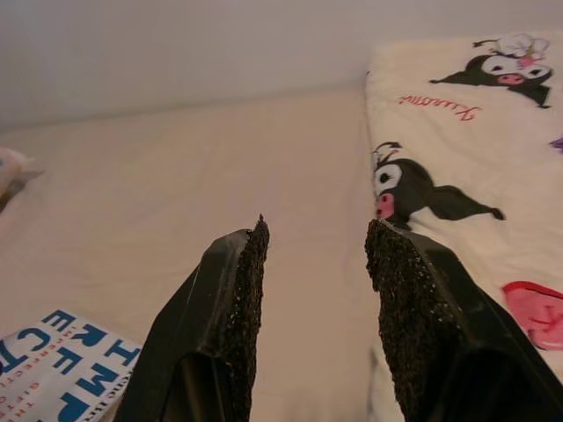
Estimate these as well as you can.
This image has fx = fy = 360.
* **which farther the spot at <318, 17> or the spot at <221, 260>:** the spot at <318, 17>
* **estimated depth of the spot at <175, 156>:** 78.5 centimeters
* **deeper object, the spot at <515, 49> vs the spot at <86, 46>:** the spot at <86, 46>
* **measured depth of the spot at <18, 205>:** 75.7 centimeters
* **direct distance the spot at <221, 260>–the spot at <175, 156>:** 75.2 centimeters
